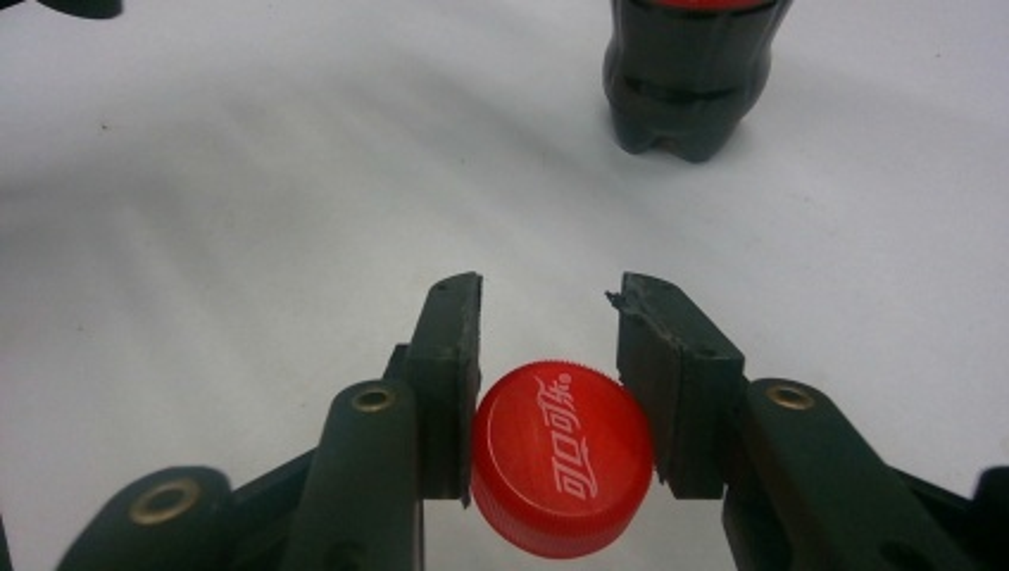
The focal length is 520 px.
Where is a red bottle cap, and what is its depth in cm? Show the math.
Pixel: (562, 457)
Opposite edges: (474, 460), (653, 460)
Size in pixels = 653 − 474 = 179 px
Real size ≈ 2.8 cm
Distance from the camera = focal length × real size ÷ size in pixels = 520 × 2.8 ÷ 179 = 8.1 cm
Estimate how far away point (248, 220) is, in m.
0.218
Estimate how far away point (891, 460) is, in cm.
13.9
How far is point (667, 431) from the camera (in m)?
0.079
